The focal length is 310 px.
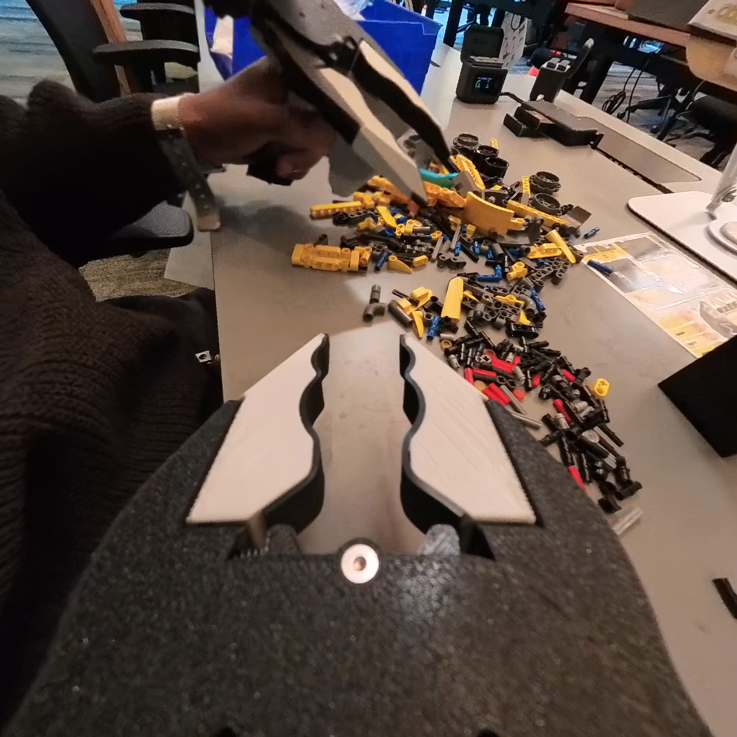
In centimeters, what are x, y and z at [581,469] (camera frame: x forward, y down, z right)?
(17.9, 5.8, 12.3)

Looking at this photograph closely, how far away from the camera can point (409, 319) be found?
231 millimetres

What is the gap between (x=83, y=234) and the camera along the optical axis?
28.0 cm

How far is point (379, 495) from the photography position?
0.164 metres

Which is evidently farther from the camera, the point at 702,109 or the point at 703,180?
the point at 702,109

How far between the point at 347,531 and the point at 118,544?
11.2 cm

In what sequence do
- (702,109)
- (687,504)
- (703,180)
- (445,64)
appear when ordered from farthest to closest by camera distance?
(702,109)
(445,64)
(703,180)
(687,504)

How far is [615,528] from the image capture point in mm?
162

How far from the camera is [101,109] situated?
0.761ft

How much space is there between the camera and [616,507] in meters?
0.165

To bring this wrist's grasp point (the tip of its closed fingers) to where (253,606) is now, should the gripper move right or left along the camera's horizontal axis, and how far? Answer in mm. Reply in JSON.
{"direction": "left", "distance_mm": 18}

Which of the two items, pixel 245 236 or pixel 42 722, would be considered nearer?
pixel 42 722

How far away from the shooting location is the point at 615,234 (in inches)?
13.67

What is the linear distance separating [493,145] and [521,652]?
0.565 meters

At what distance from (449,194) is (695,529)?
0.297 m

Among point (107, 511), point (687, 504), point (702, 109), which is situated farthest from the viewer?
point (702, 109)

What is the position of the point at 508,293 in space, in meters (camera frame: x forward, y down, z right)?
(0.259, -0.063, 0.117)

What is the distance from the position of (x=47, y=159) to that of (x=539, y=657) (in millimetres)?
381

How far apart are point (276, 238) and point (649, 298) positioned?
348mm

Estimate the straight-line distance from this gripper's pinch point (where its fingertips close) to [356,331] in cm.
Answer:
7.8

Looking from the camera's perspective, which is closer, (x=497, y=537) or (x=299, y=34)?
(x=497, y=537)

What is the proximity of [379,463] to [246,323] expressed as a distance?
0.137m

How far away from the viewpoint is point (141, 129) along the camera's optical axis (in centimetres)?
23.6

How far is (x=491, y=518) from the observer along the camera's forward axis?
0.063 metres

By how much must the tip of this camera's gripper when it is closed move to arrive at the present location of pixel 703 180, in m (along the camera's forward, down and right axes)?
(0.315, -0.271, 0.506)

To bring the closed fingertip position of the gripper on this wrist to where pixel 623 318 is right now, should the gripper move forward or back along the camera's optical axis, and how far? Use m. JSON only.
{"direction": "forward", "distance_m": 0.114}

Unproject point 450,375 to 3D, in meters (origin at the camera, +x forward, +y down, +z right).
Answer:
(0.106, 0.002, 0.028)
